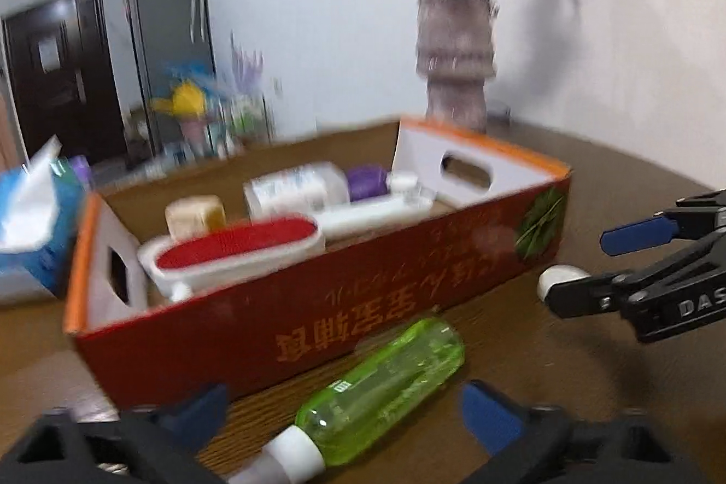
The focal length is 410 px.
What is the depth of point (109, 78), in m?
3.421
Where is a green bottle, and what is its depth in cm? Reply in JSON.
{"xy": [346, 417], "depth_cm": 16.1}
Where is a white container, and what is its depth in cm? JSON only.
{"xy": [313, 187], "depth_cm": 32.5}
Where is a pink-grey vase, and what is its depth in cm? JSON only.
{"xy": [456, 27], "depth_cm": 52.2}
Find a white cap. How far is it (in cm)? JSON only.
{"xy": [294, 451], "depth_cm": 14.8}
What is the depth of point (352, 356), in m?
0.224
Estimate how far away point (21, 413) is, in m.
0.191
